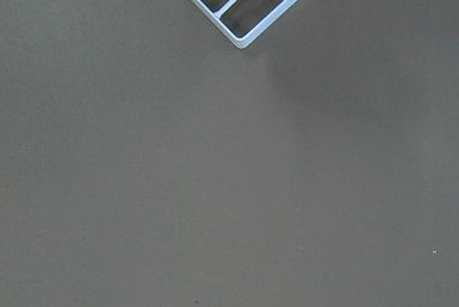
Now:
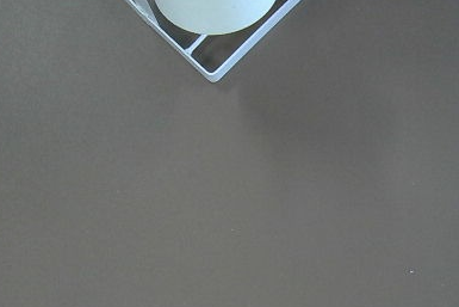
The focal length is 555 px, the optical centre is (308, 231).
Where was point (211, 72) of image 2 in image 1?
[240, 37]
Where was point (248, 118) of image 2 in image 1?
[275, 87]
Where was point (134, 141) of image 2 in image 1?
[157, 105]
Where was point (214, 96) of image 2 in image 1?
[240, 63]
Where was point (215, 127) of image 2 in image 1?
[240, 94]
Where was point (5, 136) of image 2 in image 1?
[27, 94]
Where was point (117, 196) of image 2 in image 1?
[138, 161]
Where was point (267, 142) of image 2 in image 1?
[293, 113]
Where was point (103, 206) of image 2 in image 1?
[124, 170]
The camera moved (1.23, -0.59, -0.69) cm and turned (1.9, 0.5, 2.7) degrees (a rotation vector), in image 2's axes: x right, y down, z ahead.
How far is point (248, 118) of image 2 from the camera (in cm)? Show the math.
Match in image 1: (275, 87)
Lens distortion: small
Without the rotation = (275, 87) rotated by (-1.9, -0.5, -2.7) degrees = (264, 108)
Parallax in x = 264 − 248 = 16 px
Pixels from centre = 264 − 308 = -44 px
Depth = (focal length × move right − pixels from centre × move ahead) ÷ parallax = (555 × 1.23 − (-44) × (-0.69)) ÷ 16 = (682.65 − 30.36) ÷ 16 = 652.29 ÷ 16 = 40.8 cm
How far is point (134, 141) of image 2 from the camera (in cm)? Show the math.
Match in image 1: (157, 105)
Lens distortion: small
Without the rotation = (157, 105) rotated by (-1.9, -0.5, -2.7) degrees = (148, 131)
Parallax in x = 148 − 134 = 14 px
Pixels from centre = 148 − 308 = -160 px
Depth = (focal length × move right − pixels from centre × move ahead) ÷ parallax = (555 × 1.23 − (-160) × (-0.69)) ÷ 14 = (682.65 − 110.4) ÷ 14 = 572.25 ÷ 14 = 40.9 cm
